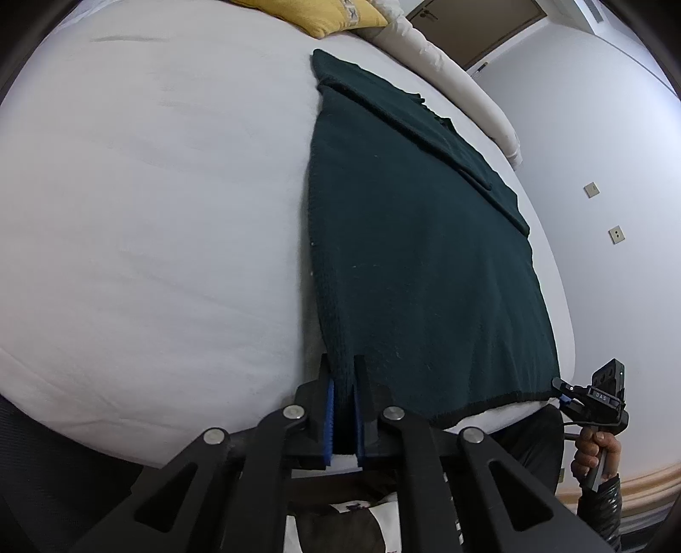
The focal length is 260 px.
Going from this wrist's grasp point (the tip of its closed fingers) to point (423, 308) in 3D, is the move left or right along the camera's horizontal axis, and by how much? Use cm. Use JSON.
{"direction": "right", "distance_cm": 5.9}

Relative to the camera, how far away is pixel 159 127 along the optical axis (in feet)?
0.377

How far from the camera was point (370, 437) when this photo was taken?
0.072m

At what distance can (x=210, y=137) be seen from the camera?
13.5 centimetres

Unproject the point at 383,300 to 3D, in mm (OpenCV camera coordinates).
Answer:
(27, 5, 162)

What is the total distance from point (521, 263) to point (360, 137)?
0.321m

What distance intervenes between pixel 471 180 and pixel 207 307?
398 millimetres

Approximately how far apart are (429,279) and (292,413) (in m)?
0.152

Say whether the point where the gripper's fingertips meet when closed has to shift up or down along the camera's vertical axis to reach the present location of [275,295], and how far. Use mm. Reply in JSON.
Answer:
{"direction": "up", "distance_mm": 33}

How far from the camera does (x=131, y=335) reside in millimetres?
82

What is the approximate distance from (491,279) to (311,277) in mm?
211

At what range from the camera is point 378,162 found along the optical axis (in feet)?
0.712

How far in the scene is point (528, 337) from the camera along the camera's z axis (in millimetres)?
278

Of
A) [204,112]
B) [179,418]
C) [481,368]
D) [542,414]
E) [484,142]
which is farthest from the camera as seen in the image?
[484,142]

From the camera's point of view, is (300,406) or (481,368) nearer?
(300,406)

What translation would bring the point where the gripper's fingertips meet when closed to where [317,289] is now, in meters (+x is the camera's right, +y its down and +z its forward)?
(-0.012, -0.036, 0.004)

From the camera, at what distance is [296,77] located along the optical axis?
0.725 ft

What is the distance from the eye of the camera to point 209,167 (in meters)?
0.128

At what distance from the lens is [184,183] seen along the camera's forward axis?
0.382 feet

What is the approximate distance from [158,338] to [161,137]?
4.96 inches

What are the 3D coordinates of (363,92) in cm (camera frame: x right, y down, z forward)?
(2.8, -25.0, 25.5)

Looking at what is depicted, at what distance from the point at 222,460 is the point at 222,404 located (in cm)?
4.1

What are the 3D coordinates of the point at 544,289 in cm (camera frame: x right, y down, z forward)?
(41.7, -0.5, 41.6)

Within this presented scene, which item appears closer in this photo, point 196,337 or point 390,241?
point 196,337

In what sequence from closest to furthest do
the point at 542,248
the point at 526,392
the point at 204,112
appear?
the point at 204,112 → the point at 526,392 → the point at 542,248

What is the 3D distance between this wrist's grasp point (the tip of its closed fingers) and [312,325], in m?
0.023
